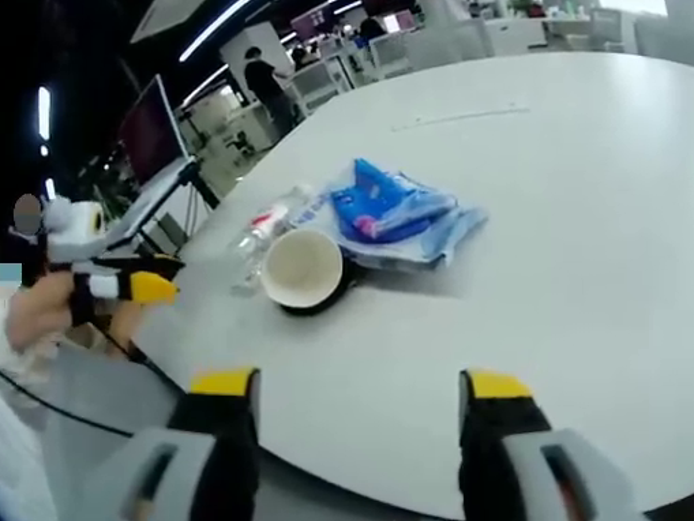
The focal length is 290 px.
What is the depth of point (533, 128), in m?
0.362
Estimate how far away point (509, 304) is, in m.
0.200
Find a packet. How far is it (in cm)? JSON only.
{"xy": [400, 212], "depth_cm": 26.2}
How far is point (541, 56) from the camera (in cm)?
65.0
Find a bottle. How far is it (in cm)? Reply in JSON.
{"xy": [265, 232], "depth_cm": 35.7}
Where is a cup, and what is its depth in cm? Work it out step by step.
Location: (302, 270)
Opposite edges: (274, 302), (334, 242)
Span in pixels = √((334 − 274)² + (302 − 242)²) = 85 px
True span ≈ 7.9 cm
Depth = focal length × true span ÷ span in pixels = 290 × 7.9 ÷ 85 = 27.0 cm
